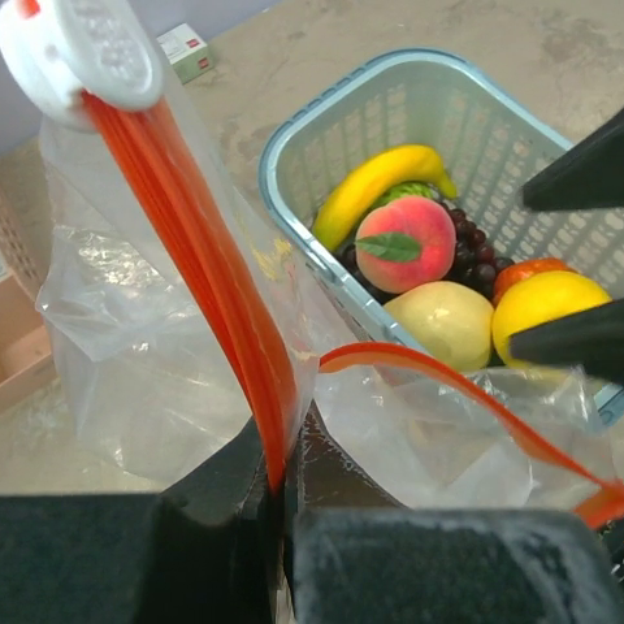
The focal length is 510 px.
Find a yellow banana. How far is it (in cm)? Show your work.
Location: (407, 163)
Edges: (316, 219), (443, 163)
Apparent span = sqrt((443 - 316)^2 + (219 - 163)^2) = 139 px
Physical span: about 12.8 cm
Depth = focal length * physical span / apparent span = 510 * 12.8 / 139 = 47.0 cm
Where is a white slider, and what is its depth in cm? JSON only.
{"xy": [78, 46], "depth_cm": 5.7}
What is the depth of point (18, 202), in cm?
59.2
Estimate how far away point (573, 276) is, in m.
0.334
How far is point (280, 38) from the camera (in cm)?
65.7
